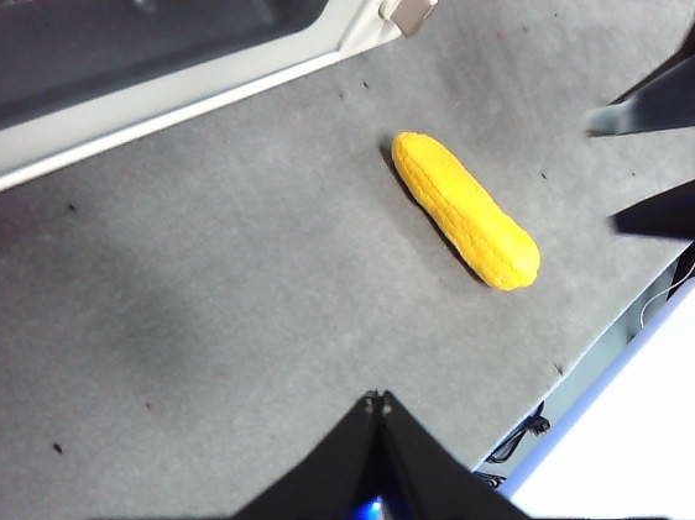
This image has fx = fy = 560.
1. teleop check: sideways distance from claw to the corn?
57 millimeters right
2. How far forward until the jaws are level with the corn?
267 millimeters
